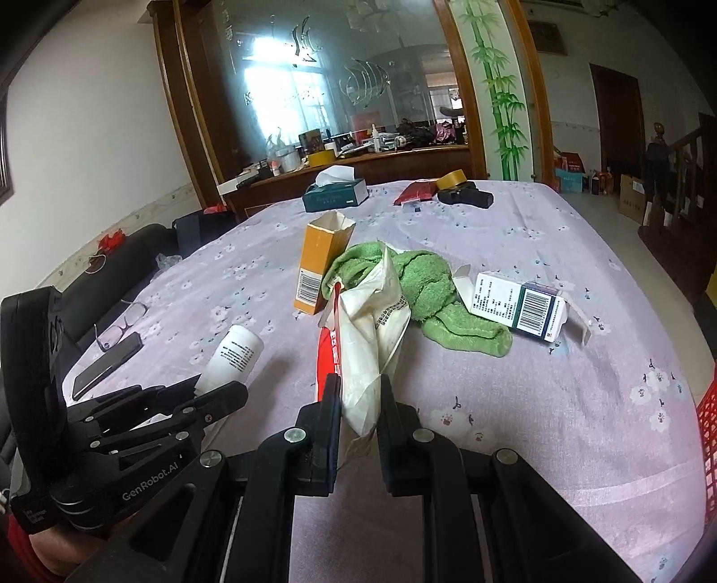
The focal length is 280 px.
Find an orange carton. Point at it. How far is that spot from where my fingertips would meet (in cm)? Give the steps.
Where the fingertips would meet: at (355, 386), depth ~ 12.9 cm
Orange carton: at (321, 269), depth ~ 25.1 cm
Ahead = object depth - fingertip depth = 25.1 - 12.9 = 12.2 cm
Right of the fingertips ~ -3.1 cm
Down from the fingertips ~ -7.4 cm
Distance = sqrt(ahead**2 + right**2 + down**2) = sqrt(12.2**2 + (-3.1)**2 + (-7.4)**2) = 14.6 cm
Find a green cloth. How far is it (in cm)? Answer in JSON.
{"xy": [426, 292], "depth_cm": 20.9}
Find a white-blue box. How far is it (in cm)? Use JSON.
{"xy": [520, 307], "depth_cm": 18.1}
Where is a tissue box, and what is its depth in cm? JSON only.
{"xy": [336, 193], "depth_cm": 61.5}
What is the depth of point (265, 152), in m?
1.258
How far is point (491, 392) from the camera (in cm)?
16.4
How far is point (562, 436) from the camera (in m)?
0.118
